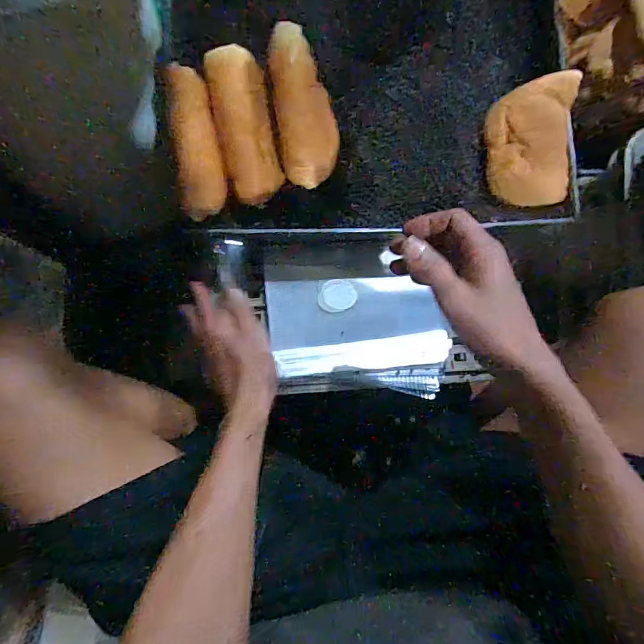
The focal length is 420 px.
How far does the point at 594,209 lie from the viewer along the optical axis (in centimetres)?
58.4

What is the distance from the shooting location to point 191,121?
0.419 metres

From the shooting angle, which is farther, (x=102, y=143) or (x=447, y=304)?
(x=102, y=143)

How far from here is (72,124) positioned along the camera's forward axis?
395 mm

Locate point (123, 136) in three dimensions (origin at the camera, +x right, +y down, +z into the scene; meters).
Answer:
(-0.205, -0.191, 0.435)

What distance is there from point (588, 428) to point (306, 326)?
300 mm

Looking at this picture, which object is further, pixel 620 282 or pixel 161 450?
pixel 620 282

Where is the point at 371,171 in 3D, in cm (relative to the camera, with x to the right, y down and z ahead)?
(6.0, -18.4, 51.7)

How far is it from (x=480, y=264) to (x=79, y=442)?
374mm

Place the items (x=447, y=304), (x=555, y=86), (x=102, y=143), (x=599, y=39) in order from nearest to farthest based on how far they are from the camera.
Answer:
(x=447, y=304), (x=102, y=143), (x=555, y=86), (x=599, y=39)

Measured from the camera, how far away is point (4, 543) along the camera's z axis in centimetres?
28.9

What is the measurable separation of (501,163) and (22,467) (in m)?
0.570

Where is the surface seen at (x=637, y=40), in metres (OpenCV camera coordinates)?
(0.445, -0.397, 0.596)

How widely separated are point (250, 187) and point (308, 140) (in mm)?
80

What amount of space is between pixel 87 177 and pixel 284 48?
22.9cm

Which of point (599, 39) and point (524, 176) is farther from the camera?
point (599, 39)

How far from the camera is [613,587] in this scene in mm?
270

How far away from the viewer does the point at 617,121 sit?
62.5 cm

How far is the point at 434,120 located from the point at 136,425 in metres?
0.487

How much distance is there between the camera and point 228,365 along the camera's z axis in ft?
1.301

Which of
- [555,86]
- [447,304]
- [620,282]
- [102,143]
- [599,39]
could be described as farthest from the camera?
[599,39]

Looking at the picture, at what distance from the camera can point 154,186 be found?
46.9cm

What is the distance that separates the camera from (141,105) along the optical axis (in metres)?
0.455
